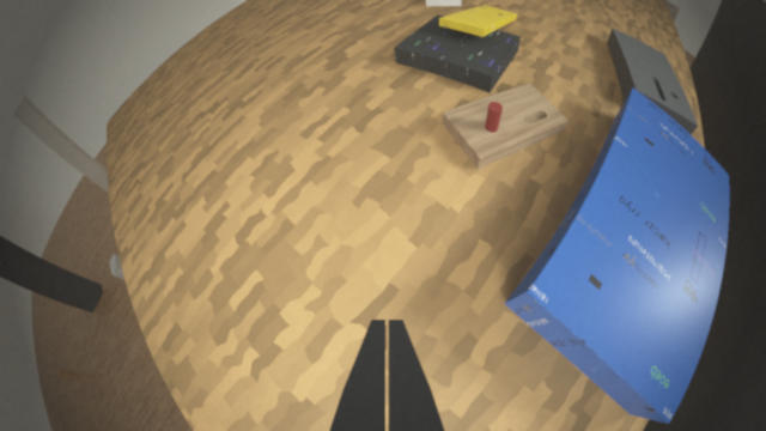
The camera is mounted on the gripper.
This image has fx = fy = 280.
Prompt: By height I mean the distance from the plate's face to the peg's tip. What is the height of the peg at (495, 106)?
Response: 24 millimeters.

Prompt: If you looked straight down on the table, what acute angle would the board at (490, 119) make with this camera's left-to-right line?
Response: 23°.

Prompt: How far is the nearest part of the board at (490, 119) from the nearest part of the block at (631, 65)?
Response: 116 millimeters.

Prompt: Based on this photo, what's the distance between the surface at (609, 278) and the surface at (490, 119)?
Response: 144 millimeters.

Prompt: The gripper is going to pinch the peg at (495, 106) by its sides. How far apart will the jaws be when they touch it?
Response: 11 millimeters.

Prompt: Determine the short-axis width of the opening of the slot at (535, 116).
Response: 9 millimeters.

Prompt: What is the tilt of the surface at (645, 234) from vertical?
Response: 90°.

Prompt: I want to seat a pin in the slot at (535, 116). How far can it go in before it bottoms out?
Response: 5 millimeters.

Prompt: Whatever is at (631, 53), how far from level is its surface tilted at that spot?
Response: 0°.

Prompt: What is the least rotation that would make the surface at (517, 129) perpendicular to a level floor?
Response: 90°.

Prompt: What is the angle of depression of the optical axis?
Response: 63°.

